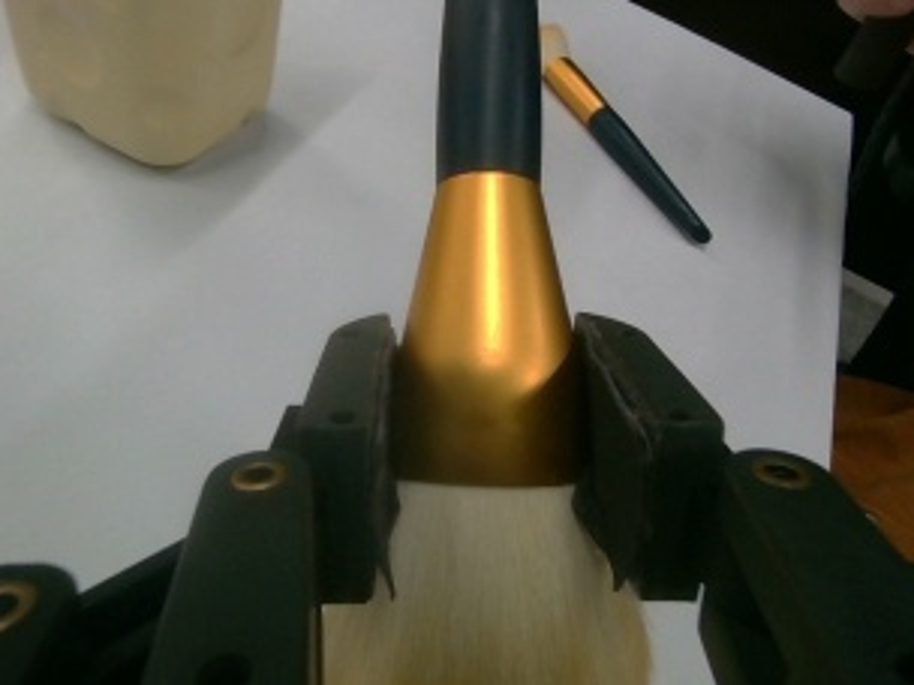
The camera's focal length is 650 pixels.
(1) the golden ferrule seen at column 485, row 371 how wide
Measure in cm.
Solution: 2.1 cm
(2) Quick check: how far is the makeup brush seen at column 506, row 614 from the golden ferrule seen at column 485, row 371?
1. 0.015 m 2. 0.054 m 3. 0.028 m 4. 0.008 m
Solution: 3. 0.028 m
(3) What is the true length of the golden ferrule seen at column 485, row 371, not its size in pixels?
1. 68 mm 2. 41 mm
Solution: 2. 41 mm
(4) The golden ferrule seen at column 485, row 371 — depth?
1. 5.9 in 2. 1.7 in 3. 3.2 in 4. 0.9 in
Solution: 3. 3.2 in
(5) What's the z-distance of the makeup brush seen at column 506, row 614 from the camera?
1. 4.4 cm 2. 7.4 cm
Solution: 2. 7.4 cm
